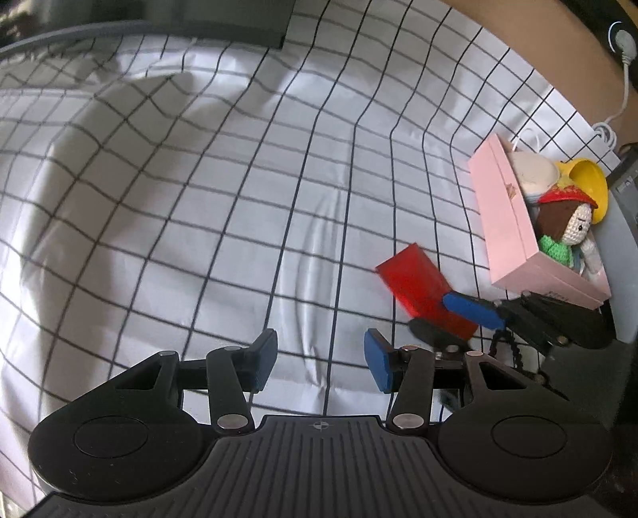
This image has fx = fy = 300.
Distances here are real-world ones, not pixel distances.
distance from the spot at (274, 192) to the spot at (176, 123) is roughly 132 millimeters
Behind the spot at (178, 190), at a greater camera distance, sits the spot at (438, 62), by 73 millimeters.
The distance between the lens and the spot at (291, 313) is 202 millimeters.
The distance between the lens and the spot at (274, 192) is 248 millimeters.
Of the spot at (162, 101) and the spot at (384, 146), the one farther from the camera is the spot at (384, 146).
Along the camera's viewing axis, the spot at (176, 123) is 251 millimeters out.
